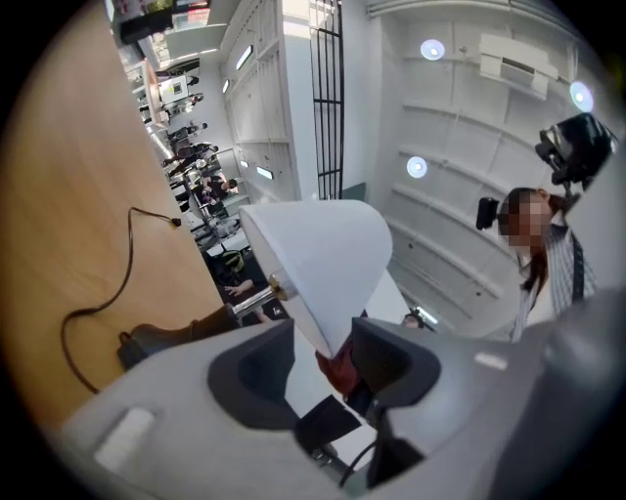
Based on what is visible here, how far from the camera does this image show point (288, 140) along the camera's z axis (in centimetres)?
224.5

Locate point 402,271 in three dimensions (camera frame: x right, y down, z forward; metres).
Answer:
(3.339, 0.902, 5.351)

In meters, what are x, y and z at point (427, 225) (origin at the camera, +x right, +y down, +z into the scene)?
(3.525, -0.781, 4.077)

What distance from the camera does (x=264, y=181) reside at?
417.6 cm

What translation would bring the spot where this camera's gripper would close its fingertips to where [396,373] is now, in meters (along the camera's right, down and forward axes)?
(0.038, 0.019, -0.045)

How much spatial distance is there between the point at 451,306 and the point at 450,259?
6.249 feet

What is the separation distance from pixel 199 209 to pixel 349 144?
3349mm

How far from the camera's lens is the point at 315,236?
0.120 meters

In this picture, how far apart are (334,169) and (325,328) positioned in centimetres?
356.8

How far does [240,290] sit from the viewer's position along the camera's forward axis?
4.259ft

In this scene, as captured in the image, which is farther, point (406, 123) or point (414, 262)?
point (414, 262)

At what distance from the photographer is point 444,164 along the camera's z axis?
300.5 centimetres

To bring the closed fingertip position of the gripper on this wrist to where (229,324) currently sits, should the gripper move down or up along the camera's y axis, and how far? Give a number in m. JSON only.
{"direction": "down", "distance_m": 0.036}

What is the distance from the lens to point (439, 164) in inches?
122.47

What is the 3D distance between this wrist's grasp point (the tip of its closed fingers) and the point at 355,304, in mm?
34

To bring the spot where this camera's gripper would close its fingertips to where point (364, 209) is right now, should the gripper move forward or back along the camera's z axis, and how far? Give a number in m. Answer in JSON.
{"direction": "forward", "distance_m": 0.070}

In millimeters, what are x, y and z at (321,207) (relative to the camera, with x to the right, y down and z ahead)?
(3, -43, 149)

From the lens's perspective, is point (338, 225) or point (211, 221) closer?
point (338, 225)

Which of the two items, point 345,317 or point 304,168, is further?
point 304,168

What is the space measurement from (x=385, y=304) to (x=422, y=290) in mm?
3919

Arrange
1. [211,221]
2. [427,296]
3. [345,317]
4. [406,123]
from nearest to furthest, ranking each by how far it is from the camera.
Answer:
1. [345,317]
2. [211,221]
3. [406,123]
4. [427,296]

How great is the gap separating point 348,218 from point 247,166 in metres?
5.871

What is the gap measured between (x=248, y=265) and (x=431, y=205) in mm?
4993

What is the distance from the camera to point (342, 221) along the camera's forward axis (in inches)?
5.60

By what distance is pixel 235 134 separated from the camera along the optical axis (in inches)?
164.21

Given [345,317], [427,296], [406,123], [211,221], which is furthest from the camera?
[427,296]

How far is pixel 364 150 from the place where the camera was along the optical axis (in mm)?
3350
